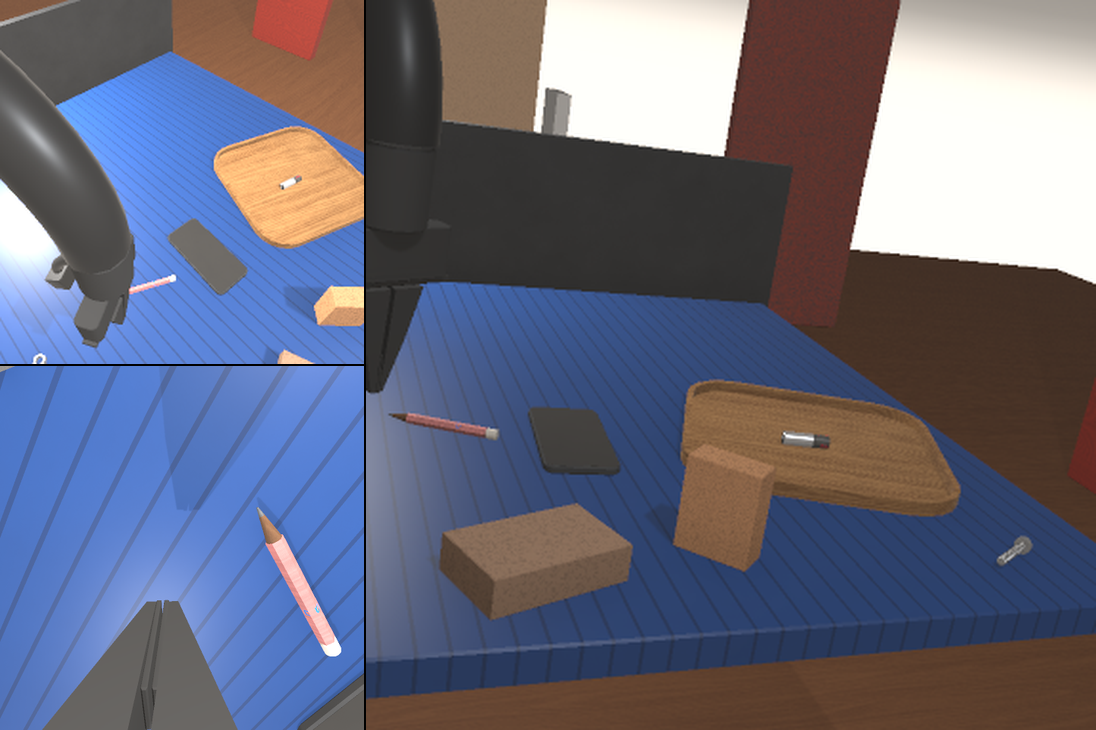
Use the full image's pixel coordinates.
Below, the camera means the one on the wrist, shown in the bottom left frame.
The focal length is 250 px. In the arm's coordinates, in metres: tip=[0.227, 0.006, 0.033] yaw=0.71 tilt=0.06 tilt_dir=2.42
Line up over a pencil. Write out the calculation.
Pencil: pixel (299, 586)
Where the gripper would land: (172, 565)
Error right in the image ≈ 0.070 m
Error up in the image ≈ -0.009 m
Image right, in the arm's axes = (cos(yaw), sin(yaw)) = (cos(0.71), sin(0.71)) = (0.758, 0.652)
Image up, in the arm's axes = (-sin(yaw), cos(yaw)) = (-0.652, 0.758)
Move = error right × image right + error up × image up = 0.070 × (0.758, 0.652) + (-0.009) × (-0.652, 0.758) = (0.059, 0.039) m
New position = tip + move = (0.227, 0.006) + (0.059, 0.039) = (0.286, 0.045) m
Distance to move = √(0.059² + 0.039²) = 0.071 m
Lined up before moving (within 0.02 m)? 0.071 ≥ 0.02, so no
